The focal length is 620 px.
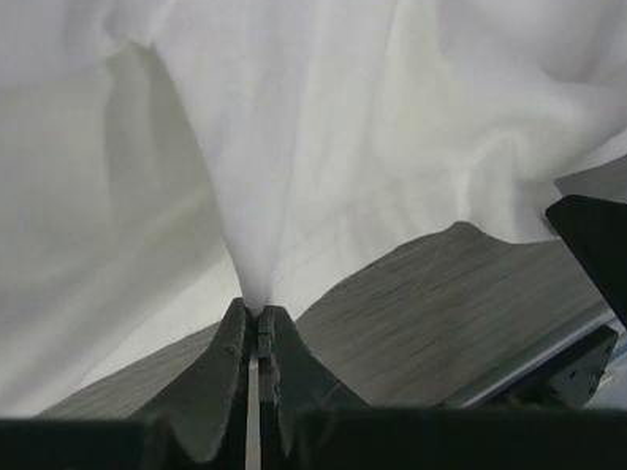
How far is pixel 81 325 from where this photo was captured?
16.0 cm

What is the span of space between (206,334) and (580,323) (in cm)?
29.2

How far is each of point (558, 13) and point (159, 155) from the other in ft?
0.50

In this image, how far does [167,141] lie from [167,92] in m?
0.01

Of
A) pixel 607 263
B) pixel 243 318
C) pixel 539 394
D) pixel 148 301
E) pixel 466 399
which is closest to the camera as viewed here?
pixel 243 318

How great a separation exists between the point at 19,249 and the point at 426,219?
136 millimetres

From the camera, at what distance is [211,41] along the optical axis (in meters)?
0.14

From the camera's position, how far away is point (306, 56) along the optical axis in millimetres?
155

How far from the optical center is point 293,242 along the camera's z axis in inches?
7.18

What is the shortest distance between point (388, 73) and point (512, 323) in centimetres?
20.9

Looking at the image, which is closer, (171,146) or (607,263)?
(171,146)

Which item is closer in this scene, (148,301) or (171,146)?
(171,146)

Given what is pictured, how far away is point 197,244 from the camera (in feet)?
0.56

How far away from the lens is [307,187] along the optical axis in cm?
17.6

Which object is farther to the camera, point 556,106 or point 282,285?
point 556,106

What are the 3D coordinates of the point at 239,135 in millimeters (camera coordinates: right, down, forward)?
(-18, -25, 152)

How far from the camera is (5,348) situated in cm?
15.0

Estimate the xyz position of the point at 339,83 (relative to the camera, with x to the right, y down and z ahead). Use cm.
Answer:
(0.7, -4.0, 16.6)

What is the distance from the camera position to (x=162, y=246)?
6.49 inches

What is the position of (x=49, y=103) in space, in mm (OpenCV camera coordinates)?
(-56, -28, 127)

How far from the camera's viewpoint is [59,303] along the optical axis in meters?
0.15

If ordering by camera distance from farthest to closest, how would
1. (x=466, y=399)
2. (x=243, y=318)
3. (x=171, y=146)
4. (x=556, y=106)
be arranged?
1. (x=466, y=399)
2. (x=556, y=106)
3. (x=171, y=146)
4. (x=243, y=318)

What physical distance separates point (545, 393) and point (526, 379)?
2.2cm
